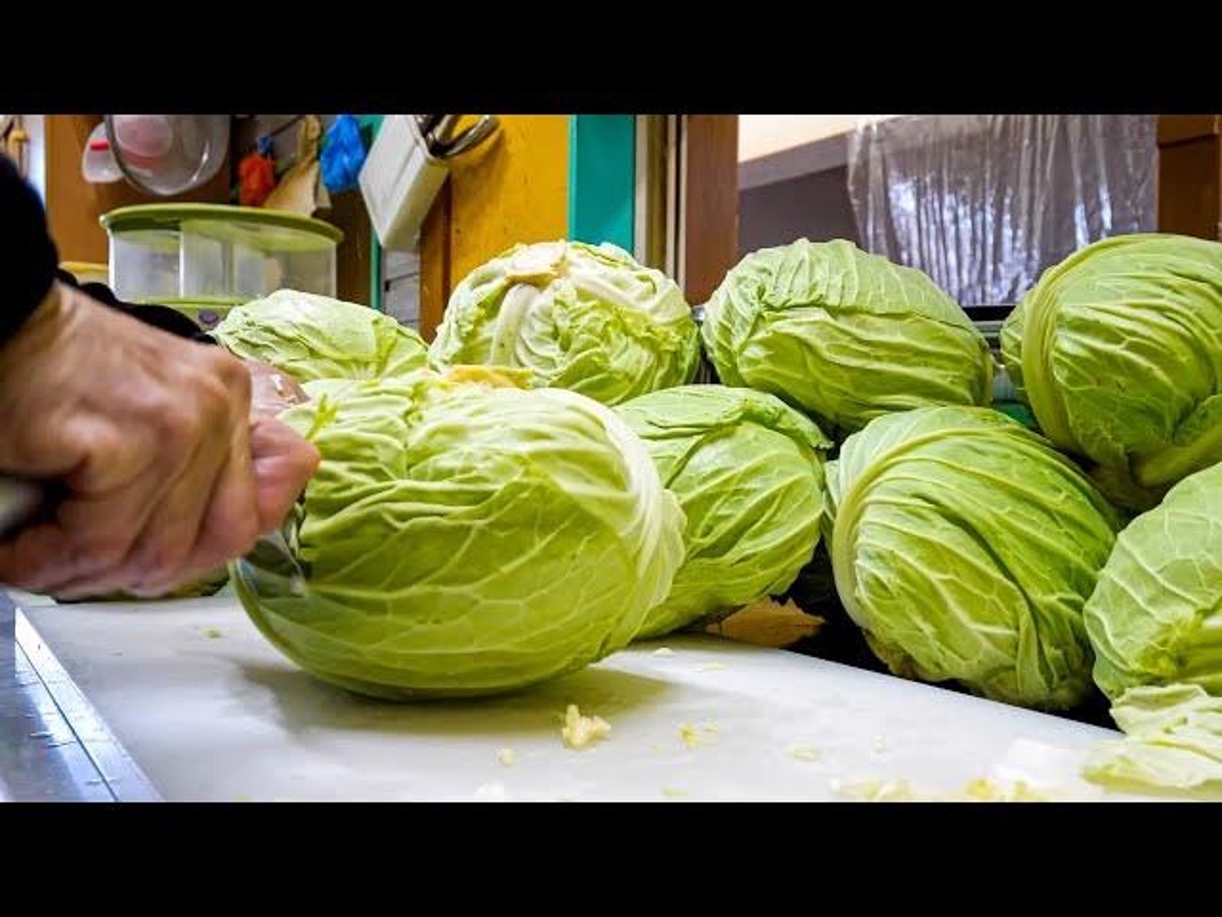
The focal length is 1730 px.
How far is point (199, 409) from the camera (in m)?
0.80
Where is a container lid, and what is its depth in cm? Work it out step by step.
Pixel: (210, 213)
Opposite edges: (102, 214), (342, 232)
Size in the image = sqrt((342 - 102)^2 + (232 - 214)^2) = 241 px
Real size: about 22.8 cm
Distance from the camera = focal length * real size / size in the image = 1730 * 22.8 / 241 = 163.7 cm
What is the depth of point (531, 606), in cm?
87.5
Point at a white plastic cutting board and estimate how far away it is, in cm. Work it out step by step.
Pixel: (453, 749)
Opposite edges: (71, 673), (1110, 734)
Size in the image = sqrt((1110 - 71)^2 + (734 - 673)^2) = 1041 px
Real size: about 53.1 cm
Distance from the camera = focal length * real size / size in the image = 1730 * 53.1 / 1041 = 88.2 cm
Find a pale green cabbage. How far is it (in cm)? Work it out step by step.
Pixel: (470, 535)
Opposite edges: (233, 570), (676, 509)
Size in the image = sqrt((676 - 233)^2 + (570 - 509)^2) = 447 px
Real size: about 22.6 cm
Distance from the camera = focal length * real size / size in the image = 1730 * 22.6 / 447 = 87.5 cm
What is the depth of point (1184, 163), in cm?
138.4
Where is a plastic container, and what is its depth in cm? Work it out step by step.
Pixel: (216, 255)
Opposite edges: (111, 253), (335, 255)
Size in the image = sqrt((335 - 111)^2 + (255 - 253)^2) = 224 px
Real size: about 22.1 cm
Distance from the camera = focal length * real size / size in the image = 1730 * 22.1 / 224 = 170.7 cm
